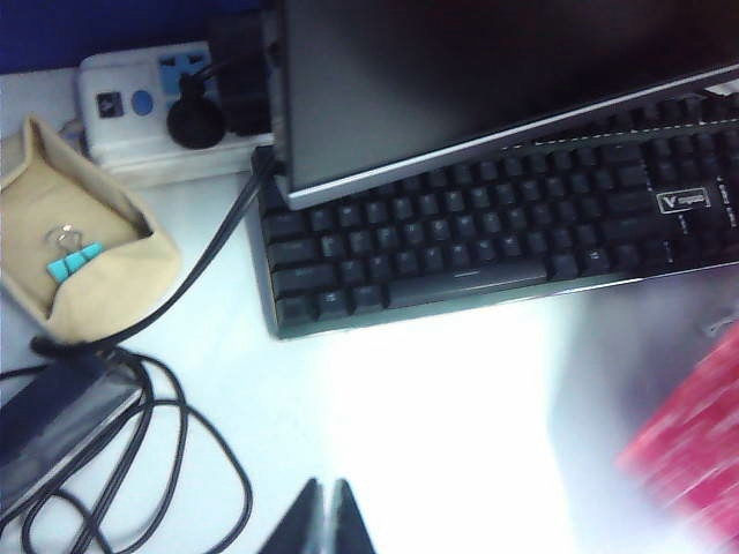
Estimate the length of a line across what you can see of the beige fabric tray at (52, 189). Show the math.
True span: about 8.8 cm
Opposite edges: (9, 293), (118, 183)
Span in pixels = sqrt((118 - 9)^2 + (293 - 183)^2) = 155 px
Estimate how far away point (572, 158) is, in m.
0.391
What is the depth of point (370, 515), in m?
0.337
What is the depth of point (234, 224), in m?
0.251
